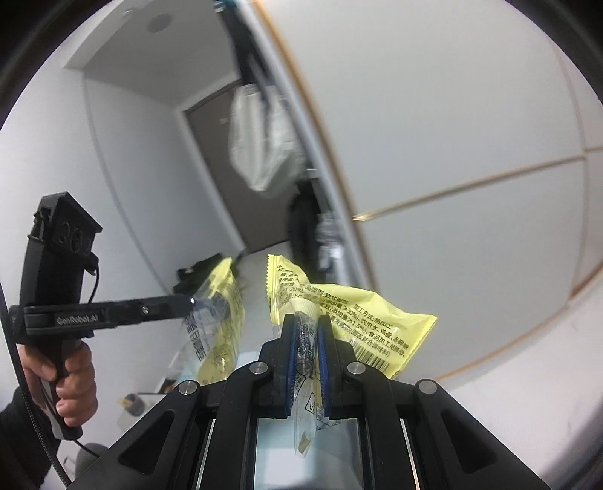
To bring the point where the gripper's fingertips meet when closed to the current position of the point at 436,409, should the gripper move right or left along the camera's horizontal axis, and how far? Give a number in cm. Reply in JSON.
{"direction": "right", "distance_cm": 3.8}

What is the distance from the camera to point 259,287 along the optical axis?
1.960 meters

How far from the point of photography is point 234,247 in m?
2.784

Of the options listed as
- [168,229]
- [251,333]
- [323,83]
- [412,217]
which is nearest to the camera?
[323,83]

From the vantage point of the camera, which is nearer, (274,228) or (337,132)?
(337,132)

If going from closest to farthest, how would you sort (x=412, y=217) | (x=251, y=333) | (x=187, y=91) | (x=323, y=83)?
(x=323, y=83) < (x=412, y=217) < (x=251, y=333) < (x=187, y=91)

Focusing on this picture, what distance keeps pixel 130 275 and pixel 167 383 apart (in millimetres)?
723

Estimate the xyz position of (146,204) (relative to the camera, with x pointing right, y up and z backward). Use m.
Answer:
(-1.263, 0.447, -1.467)

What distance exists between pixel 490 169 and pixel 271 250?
2.488 metres

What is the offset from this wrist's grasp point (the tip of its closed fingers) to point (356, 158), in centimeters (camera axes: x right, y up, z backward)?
(7.5, 19.6, -20.3)

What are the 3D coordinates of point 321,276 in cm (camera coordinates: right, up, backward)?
(3.6, -4.0, -58.6)

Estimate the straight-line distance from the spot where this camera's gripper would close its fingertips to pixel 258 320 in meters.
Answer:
1.476

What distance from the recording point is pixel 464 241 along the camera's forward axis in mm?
380

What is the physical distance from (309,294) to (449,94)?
15.83 inches

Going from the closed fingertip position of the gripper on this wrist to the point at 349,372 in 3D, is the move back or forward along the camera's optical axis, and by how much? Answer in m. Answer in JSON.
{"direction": "back", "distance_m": 0.054}

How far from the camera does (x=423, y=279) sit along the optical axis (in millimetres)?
421

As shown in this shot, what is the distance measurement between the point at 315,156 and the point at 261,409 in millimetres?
346

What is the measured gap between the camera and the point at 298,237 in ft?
1.952

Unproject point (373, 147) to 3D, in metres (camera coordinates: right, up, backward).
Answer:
(0.103, 0.176, -0.322)

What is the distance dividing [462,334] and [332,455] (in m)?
0.433

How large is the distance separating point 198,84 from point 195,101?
237 millimetres

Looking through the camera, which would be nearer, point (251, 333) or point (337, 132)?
point (337, 132)

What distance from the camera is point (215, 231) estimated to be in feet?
8.025

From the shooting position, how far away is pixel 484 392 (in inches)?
20.36

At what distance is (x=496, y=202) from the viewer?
0.338 meters

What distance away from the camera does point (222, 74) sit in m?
1.921

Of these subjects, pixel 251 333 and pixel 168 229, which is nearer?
pixel 251 333
